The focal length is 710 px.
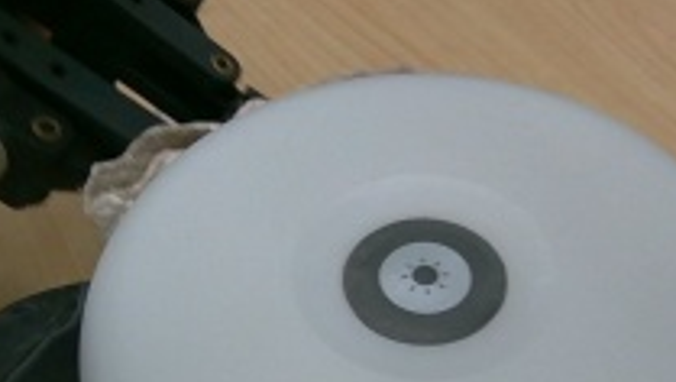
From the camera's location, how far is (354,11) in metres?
0.355

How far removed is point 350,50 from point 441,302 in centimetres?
27.3

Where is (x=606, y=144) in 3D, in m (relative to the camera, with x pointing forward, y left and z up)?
(0.086, -0.033, 0.006)

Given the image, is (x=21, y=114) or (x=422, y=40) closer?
(x=21, y=114)

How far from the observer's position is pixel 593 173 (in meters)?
0.082

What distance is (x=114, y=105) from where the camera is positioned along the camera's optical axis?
141 millimetres

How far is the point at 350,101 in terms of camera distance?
0.296 feet

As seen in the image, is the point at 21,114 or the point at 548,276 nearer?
the point at 548,276

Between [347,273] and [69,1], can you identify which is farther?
[69,1]

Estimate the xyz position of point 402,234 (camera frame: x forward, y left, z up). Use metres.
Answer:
(0.076, -0.007, -0.005)

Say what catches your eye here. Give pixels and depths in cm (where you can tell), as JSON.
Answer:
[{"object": "cloth", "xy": [140, 169]}, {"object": "lamp", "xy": [425, 364], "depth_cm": 6.5}, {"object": "small sun-like symbol", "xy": [425, 273], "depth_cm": 7.2}]

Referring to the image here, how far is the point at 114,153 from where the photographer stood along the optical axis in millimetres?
140

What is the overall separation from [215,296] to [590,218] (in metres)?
0.042

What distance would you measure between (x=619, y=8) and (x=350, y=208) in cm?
31.1

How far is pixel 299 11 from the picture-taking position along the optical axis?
35.8 cm

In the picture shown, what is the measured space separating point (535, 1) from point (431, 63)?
73mm

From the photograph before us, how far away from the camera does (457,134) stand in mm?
86

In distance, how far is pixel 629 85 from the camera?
0.301 m
